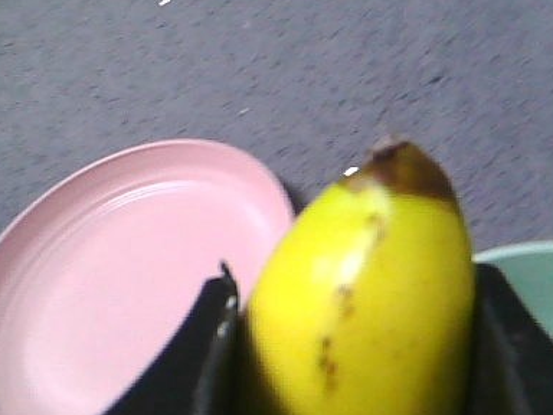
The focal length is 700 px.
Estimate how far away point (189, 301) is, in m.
0.390
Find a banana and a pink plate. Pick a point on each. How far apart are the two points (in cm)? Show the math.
Banana: pixel (359, 317), depth ≈ 8.8 cm
Pink plate: pixel (90, 281), depth ≈ 41.9 cm
Gap across the image ≈ 15.6 cm
Depth gap = 41.9 - 8.8 = 33.1 cm
Distance = √(gap across the image² + depth gap²) = √(15.6² + 33.1²) = 36.6 cm
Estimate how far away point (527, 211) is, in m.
0.377
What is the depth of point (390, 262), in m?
0.093
